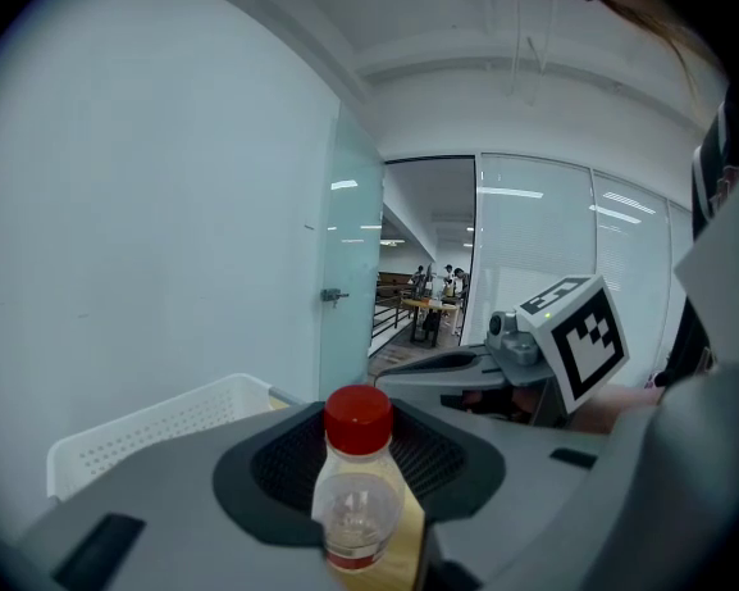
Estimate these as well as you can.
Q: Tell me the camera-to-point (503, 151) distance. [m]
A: Approximately 1.35 m.
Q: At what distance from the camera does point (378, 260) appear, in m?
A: I'd say 1.96 m.
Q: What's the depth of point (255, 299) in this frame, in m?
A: Maybe 0.82 m.
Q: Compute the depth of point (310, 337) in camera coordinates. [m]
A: 1.23 m from the camera.
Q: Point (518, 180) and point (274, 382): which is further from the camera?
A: Point (518, 180), by depth.
